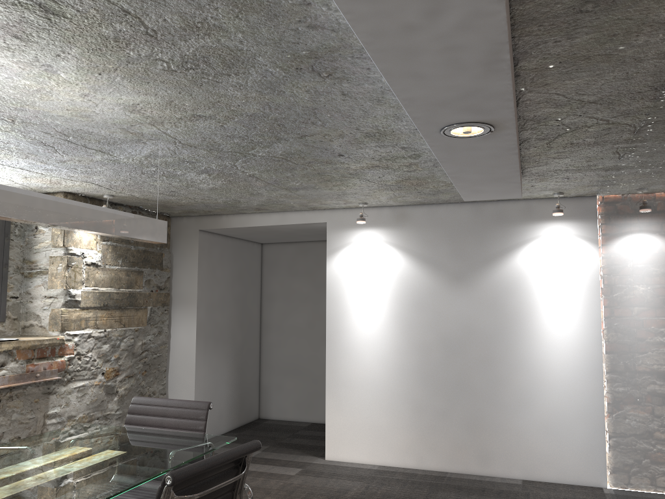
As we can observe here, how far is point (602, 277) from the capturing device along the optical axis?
4.13 meters

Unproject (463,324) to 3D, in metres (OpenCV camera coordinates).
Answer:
(1.05, 0.60, 4.61)

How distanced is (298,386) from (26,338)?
3.13m

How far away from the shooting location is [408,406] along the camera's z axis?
15.4ft

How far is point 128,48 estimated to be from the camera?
1857 mm

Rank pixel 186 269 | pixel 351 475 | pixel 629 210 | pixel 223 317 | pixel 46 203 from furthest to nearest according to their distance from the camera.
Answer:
pixel 223 317 → pixel 186 269 → pixel 351 475 → pixel 629 210 → pixel 46 203

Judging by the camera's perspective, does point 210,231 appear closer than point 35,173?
No

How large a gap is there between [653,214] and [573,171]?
1.22m

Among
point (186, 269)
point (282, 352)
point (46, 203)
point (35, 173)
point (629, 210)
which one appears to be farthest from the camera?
point (282, 352)

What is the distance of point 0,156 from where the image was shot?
3.26 meters

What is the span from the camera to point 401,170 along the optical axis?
3.57 metres

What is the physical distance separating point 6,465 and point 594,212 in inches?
159

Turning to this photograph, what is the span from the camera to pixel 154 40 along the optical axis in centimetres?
180

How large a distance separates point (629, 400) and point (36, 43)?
3.22 m

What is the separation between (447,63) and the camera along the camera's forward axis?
163 centimetres

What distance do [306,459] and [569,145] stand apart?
335 cm

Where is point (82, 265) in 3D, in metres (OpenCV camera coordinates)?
(-1.92, 0.12, 4.43)

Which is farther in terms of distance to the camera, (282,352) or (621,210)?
(282,352)

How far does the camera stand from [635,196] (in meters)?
2.80

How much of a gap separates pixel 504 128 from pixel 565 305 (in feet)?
8.46

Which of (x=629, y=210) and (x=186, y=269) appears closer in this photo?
(x=629, y=210)

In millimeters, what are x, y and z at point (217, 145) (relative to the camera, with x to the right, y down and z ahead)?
(-601, -544, 3022)

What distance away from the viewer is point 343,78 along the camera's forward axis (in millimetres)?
2098
